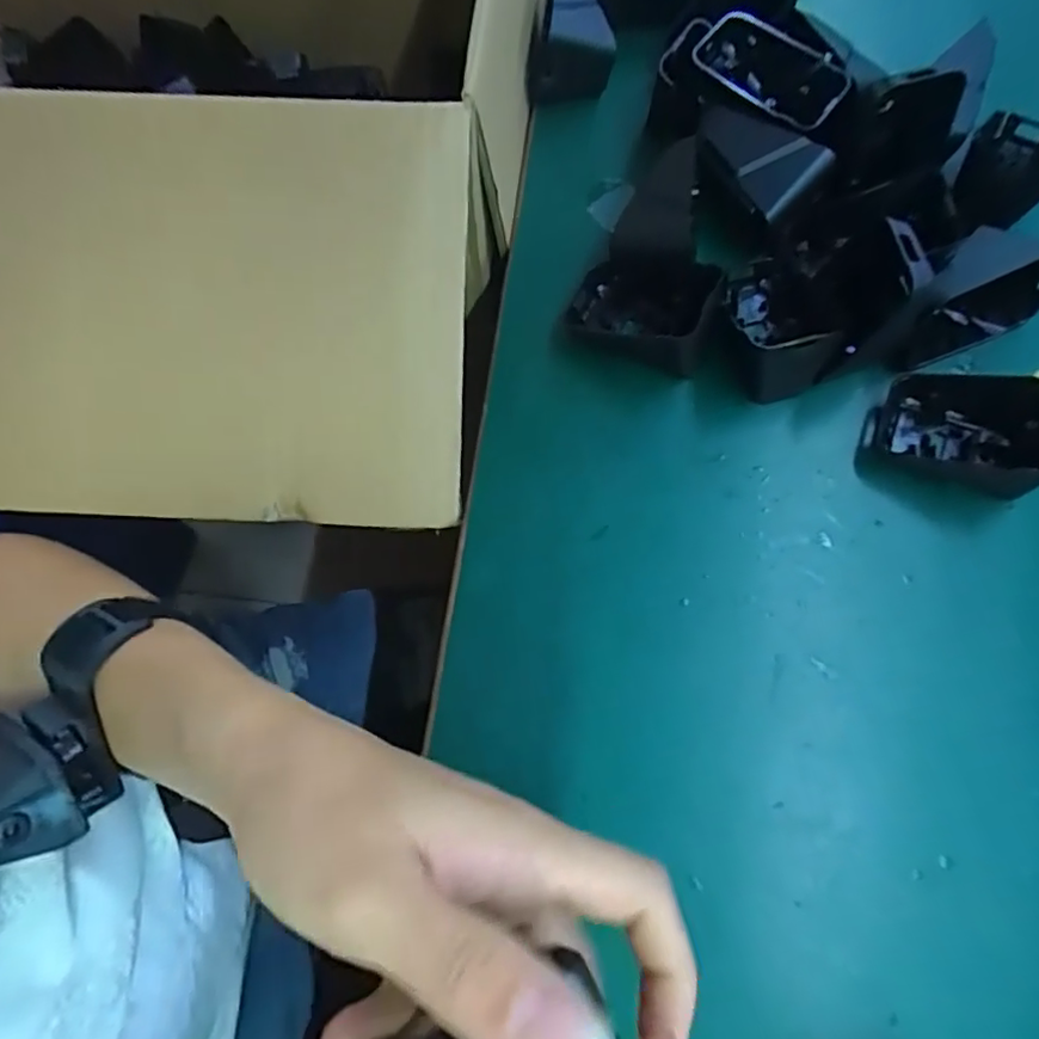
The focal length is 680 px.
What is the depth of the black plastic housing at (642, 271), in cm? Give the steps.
Edges: (695, 136), (615, 352)
True size ≈ 10.9 cm
Apparent size = √((695 - 615)² + (352 - 136)²) = 230 px
Distance from the camera = focal length × true size / apparent size = 680 × 10.9 / 230 = 32.2 cm
